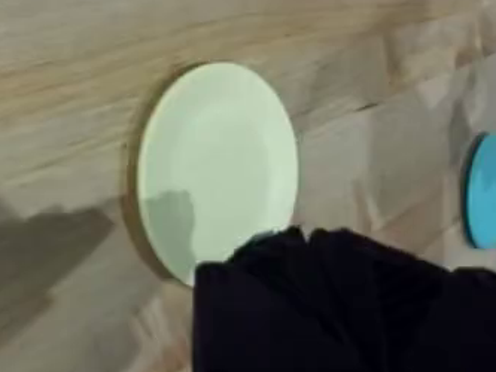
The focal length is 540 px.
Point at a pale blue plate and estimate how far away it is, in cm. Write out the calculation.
Pixel: (489, 177)
Opposite edges: (489, 133), (489, 247)
Apparent span = 247 - 133 = 114 px
Real span ≈ 11.4 cm
Depth = focal length * real span / apparent span = 540 * 11.4 / 114 = 54.0 cm
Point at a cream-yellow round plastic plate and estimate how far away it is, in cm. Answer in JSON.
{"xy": [218, 164], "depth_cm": 27.8}
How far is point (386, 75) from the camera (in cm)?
39.3
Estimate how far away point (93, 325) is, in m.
0.236
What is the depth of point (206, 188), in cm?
27.4
